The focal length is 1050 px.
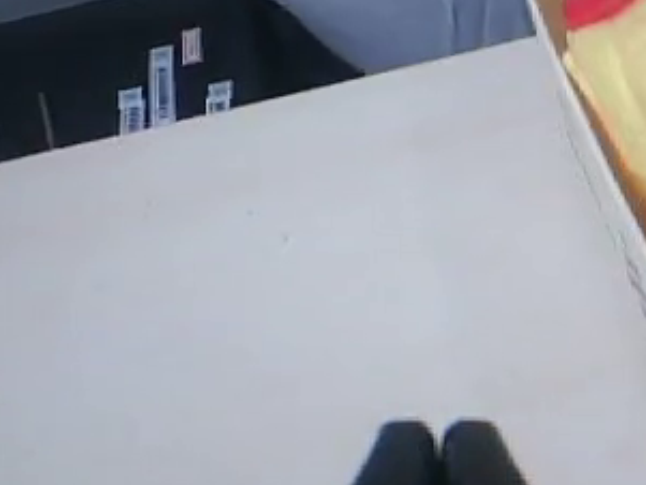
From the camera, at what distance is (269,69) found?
784mm

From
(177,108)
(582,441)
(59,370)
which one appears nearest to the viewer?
(582,441)

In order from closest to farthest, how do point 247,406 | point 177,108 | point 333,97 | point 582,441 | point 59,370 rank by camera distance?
point 582,441 < point 247,406 < point 59,370 < point 333,97 < point 177,108

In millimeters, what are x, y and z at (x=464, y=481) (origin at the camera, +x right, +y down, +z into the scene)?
(13, 22, 99)

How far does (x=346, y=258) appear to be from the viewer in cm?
45.1

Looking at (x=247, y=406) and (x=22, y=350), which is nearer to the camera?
(x=247, y=406)

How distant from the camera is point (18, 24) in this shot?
2.828 feet

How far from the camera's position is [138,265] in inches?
18.92

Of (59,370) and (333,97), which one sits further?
(333,97)

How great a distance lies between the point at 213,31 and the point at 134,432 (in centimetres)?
43.2

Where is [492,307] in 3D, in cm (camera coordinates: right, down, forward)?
(6.8, 2.6, 41.8)

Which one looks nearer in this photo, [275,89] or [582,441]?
[582,441]

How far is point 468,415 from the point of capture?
1.304 feet

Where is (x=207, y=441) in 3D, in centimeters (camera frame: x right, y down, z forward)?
(-4.5, 7.8, 42.4)

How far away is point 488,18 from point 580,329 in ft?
1.10

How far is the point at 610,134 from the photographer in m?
0.28

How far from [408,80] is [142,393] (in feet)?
0.61

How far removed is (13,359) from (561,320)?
0.23 m

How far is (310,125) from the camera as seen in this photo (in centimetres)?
49.7

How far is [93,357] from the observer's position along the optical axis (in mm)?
460

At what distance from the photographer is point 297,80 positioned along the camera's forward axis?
0.81 m

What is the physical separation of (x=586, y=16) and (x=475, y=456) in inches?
7.50

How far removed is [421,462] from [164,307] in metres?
0.37
